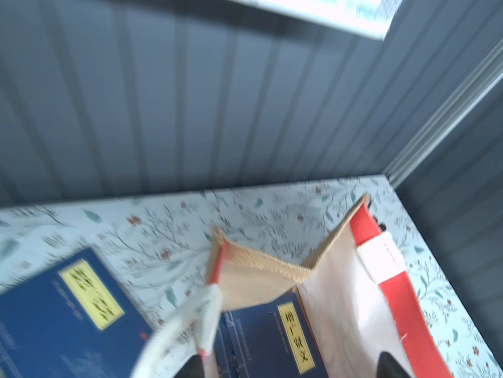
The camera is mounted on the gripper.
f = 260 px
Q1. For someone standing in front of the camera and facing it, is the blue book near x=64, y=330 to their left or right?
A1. right

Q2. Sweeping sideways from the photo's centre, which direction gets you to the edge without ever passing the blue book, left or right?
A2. right

